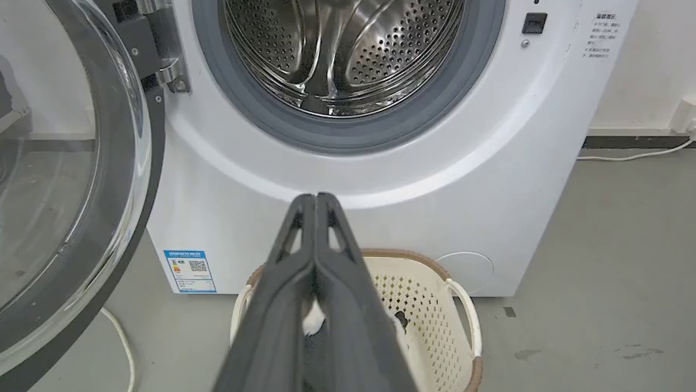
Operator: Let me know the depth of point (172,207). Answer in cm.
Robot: approx. 53.2 cm
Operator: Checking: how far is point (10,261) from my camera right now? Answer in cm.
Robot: approx. 29.7 cm
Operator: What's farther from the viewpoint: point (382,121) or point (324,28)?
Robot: point (324,28)
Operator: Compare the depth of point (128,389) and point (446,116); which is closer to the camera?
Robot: point (446,116)
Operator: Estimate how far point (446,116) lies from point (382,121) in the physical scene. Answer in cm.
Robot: approx. 8.0 cm
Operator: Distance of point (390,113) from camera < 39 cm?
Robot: no
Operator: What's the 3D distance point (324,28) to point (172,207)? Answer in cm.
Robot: approx. 46.1 cm
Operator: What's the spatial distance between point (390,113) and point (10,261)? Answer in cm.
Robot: approx. 42.7 cm
